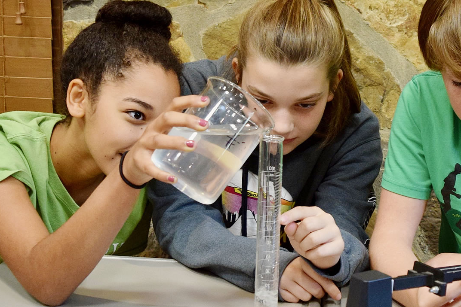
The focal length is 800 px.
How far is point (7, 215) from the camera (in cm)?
109.3
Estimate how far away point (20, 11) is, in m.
1.511
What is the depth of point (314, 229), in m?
1.010
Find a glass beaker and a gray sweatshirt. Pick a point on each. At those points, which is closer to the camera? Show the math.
Glass beaker: at (215, 141), depth ~ 93.4 cm
Gray sweatshirt: at (300, 181), depth ~ 134.5 cm
Comparison: 93.4 < 134.5
Closer to the camera: glass beaker
